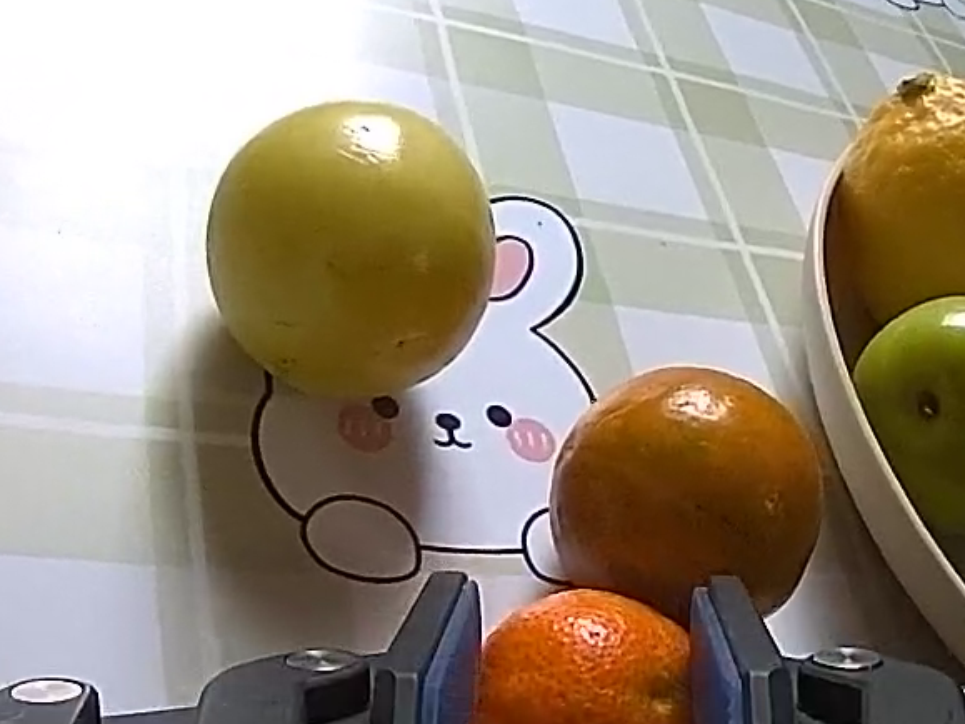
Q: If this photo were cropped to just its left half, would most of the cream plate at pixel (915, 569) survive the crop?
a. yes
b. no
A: b
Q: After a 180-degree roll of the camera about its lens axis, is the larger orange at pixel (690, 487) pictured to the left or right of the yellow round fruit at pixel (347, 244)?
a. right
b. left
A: b
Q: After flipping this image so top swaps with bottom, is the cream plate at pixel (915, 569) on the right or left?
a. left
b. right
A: b
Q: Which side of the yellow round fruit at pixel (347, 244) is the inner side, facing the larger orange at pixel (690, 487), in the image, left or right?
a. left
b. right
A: b
